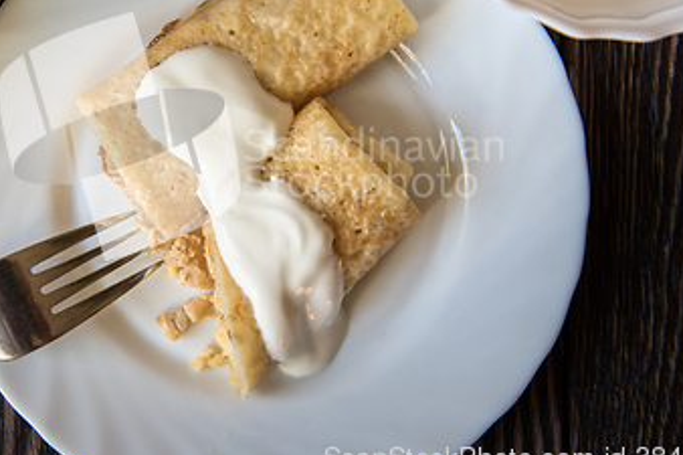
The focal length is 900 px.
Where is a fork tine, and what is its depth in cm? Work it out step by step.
Position in the image: (65, 241)
Edges: (15, 261), (134, 211)
Size in pixels = √((134 − 15)² + (261 − 211)²) = 129 px
Physical size ≈ 4.6 cm
Depth = focal length × physical size ÷ size in pixels = 900 × 4.6 ÷ 129 = 32.1 cm
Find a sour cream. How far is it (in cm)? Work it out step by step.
Position in the image: (259, 209)
Edges: (199, 47), (320, 367)
Size in pixels = √((320 − 199)² + (367 − 47)²) = 342 px
Physical size ≈ 11.6 cm
Depth = focal length × physical size ÷ size in pixels = 900 × 11.6 ÷ 342 = 30.5 cm
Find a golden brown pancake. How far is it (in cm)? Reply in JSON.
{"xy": [281, 47], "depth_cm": 31.6}
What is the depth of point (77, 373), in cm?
32.0
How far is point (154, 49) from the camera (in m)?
0.32
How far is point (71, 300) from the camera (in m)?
0.32
